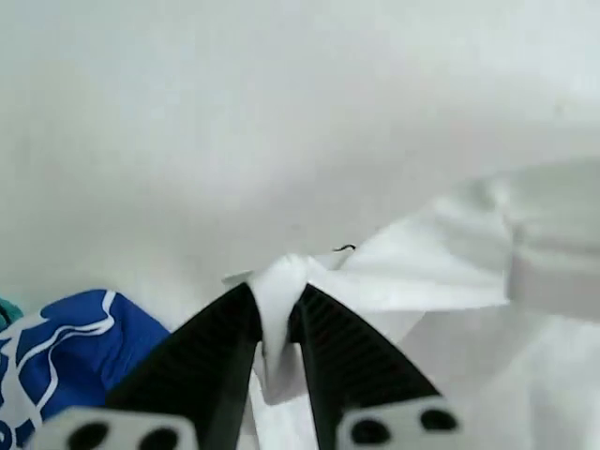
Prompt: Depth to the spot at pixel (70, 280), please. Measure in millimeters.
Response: The camera is separated from the spot at pixel (70, 280) by 275 mm.

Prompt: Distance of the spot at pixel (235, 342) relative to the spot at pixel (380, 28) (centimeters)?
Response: The spot at pixel (380, 28) and the spot at pixel (235, 342) sit about 27.5 cm from each other.

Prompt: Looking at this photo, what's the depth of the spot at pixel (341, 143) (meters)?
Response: Seen from the camera, the spot at pixel (341, 143) lies at a depth of 0.280 m.

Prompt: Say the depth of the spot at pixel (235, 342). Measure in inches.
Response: The depth of the spot at pixel (235, 342) is 3.2 in.

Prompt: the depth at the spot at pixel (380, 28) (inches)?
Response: Along the camera's viewing axis, the spot at pixel (380, 28) is 11.6 in out.

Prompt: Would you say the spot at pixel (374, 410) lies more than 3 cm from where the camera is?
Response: yes

